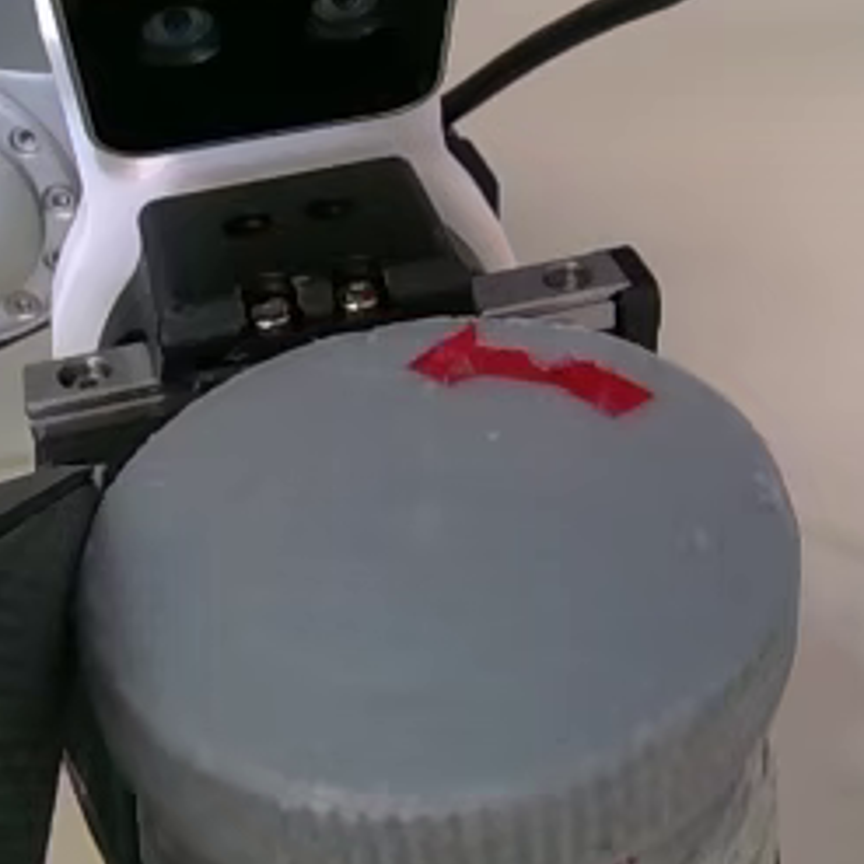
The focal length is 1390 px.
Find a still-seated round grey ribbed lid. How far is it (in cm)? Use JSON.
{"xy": [442, 596], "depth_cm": 8.7}
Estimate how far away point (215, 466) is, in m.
0.100
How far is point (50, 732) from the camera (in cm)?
8.6
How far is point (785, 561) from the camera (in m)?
0.088
